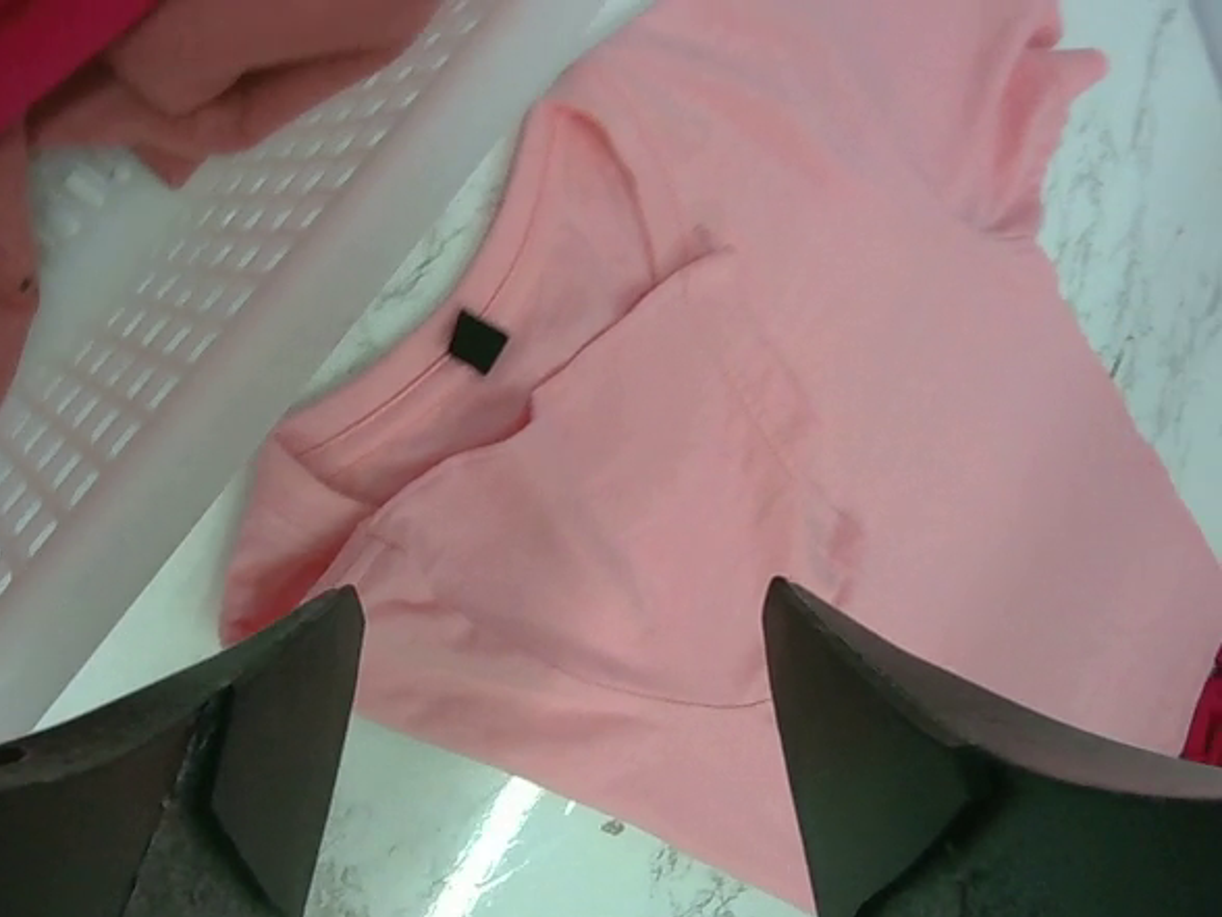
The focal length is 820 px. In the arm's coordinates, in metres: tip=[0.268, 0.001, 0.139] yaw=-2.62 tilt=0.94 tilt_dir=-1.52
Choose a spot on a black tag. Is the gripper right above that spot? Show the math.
Black tag: at (476, 342)
Spot straight below the gripper: (371, 544)
Offset right in the picture ~ 0.038 m
Offset up in the picture ~ 0.061 m
Picture right, in the arm's axes = (cos(yaw), sin(yaw)) = (cos(-2.62), sin(-2.62)) = (-0.867, -0.498)
Picture up, in the arm's axes = (-sin(yaw), cos(yaw)) = (0.498, -0.867)
Move = offset right * picture right + offset up * picture up = 0.038 * (-0.867, -0.498) + 0.061 * (0.498, -0.867) = (-0.003, -0.072) m
Target = tip + move = (0.268, 0.001) + (-0.003, -0.072) = (0.265, -0.071) m
Length of the move = sqrt((-0.003)**2 + (-0.072)**2) = 0.072 m
Lined up (within 0.02 m)? 0.072 >= 0.02, so no
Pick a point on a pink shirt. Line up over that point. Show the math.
Pink shirt: at (799, 358)
Spot straight below the gripper: (371, 544)
Offset right in the picture ~ 0.188 m
Offset up in the picture ~ 0.064 m
Picture right, in the arm's axes = (cos(yaw), sin(yaw)) = (cos(-2.62), sin(-2.62)) = (-0.867, -0.498)
Picture up, in the arm's axes = (-sin(yaw), cos(yaw)) = (0.498, -0.867)
Move = offset right * picture right + offset up * picture up = 0.188 * (-0.867, -0.498) + 0.064 * (0.498, -0.867) = (-0.131, -0.149) m
Target = tip + move = (0.268, 0.001) + (-0.131, -0.149) = (0.137, -0.148) m
Length of the move = sqrt((-0.131)**2 + (-0.149)**2) = 0.198 m
Lined up before the move (within 0.02 m)? 0.198 >= 0.02, so no
